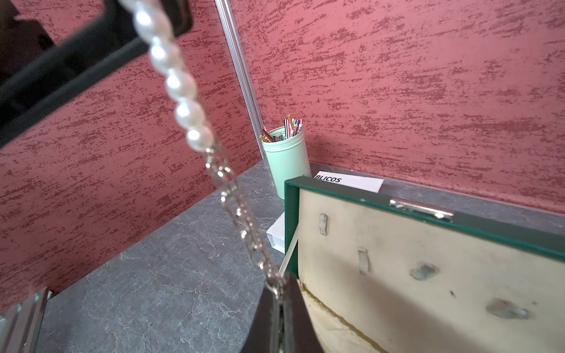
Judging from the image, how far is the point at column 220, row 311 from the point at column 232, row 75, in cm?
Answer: 66.7 cm
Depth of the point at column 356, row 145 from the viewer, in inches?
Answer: 21.5 in
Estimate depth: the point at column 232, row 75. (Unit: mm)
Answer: 710 mm
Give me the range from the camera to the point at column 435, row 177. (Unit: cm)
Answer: 44.3 cm
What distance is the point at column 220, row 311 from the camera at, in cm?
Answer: 32.3 cm
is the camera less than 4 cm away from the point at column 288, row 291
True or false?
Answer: false
